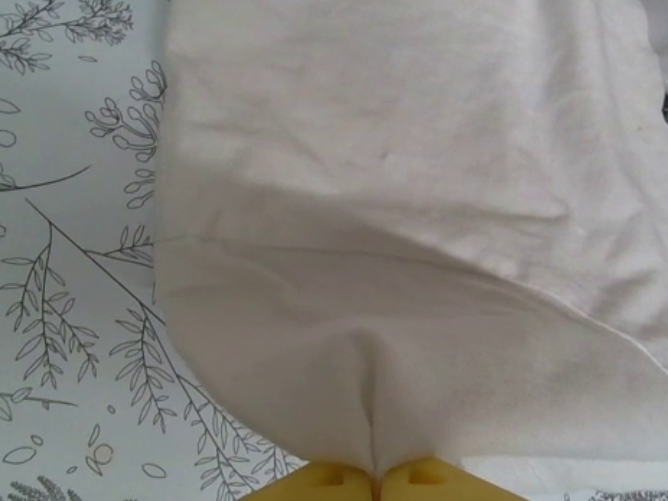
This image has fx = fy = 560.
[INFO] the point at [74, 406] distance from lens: 179 millimeters.
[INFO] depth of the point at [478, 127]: 223 millimeters.
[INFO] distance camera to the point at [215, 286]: 188 millimeters.
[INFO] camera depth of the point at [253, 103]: 206 millimeters.
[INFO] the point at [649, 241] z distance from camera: 227 millimeters.
